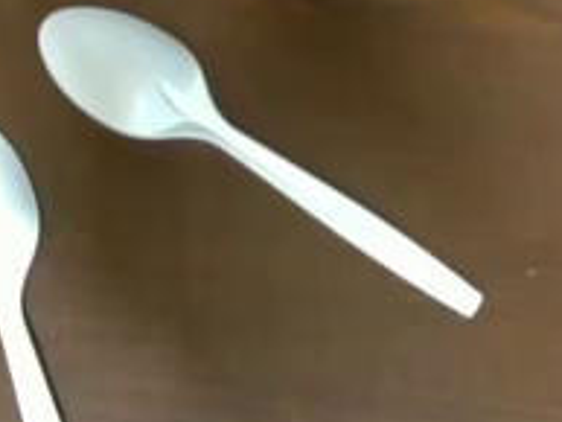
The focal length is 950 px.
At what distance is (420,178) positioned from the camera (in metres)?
0.315

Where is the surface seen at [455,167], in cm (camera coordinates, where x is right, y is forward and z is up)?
(5.7, 31.7, 1.5)

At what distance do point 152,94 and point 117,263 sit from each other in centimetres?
5.6

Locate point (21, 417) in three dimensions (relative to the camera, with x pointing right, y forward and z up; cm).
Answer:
(-7.9, 28.5, -6.3)

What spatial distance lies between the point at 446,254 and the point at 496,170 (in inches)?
1.33

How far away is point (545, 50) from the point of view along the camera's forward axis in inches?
12.97

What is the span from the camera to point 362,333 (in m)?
0.303

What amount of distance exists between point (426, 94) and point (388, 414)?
0.106 m

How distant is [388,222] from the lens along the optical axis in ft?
1.020

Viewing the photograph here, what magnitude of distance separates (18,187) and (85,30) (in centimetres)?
5.7

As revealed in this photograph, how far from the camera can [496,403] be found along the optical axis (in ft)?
0.997

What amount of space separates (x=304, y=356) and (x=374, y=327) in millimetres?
24

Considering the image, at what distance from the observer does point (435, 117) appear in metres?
0.320

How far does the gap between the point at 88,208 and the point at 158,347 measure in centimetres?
4.9

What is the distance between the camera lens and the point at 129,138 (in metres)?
0.306

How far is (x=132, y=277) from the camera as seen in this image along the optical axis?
29.7 cm

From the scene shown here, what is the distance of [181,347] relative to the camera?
295mm

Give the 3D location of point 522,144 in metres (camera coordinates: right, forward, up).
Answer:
(0.080, 0.322, 0.023)
